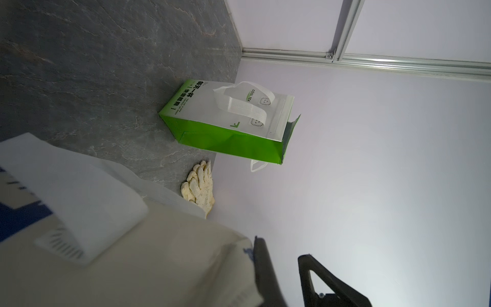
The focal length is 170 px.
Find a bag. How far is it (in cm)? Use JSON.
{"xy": [231, 118], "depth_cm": 33.2}
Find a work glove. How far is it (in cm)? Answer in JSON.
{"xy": [197, 189], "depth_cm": 56.0}
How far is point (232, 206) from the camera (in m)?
0.713
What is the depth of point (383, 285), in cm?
57.3
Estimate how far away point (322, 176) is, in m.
0.655
